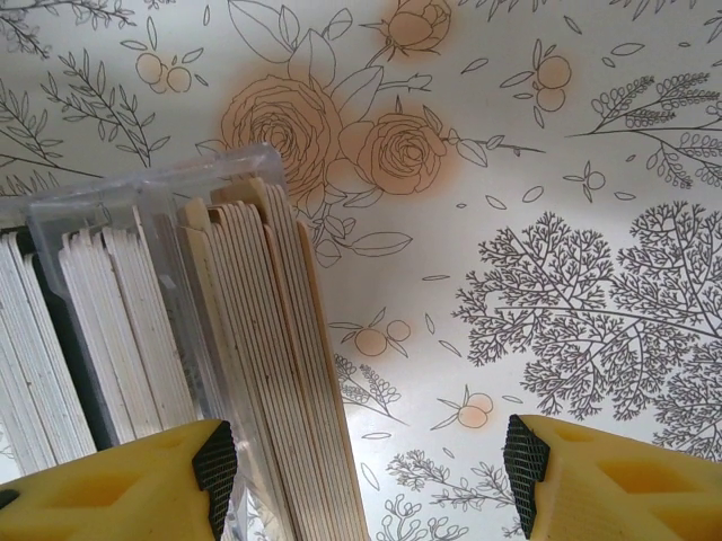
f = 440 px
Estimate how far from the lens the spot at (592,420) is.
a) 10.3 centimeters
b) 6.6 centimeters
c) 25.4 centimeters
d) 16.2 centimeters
d
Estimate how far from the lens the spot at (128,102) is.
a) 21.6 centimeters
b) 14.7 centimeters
b
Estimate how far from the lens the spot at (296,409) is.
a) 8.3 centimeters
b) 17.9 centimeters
a
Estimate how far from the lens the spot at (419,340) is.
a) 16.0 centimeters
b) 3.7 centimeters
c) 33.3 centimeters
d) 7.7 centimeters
a
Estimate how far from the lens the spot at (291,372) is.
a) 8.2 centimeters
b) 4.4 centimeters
a
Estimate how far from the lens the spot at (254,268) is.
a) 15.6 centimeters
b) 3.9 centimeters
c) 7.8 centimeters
c
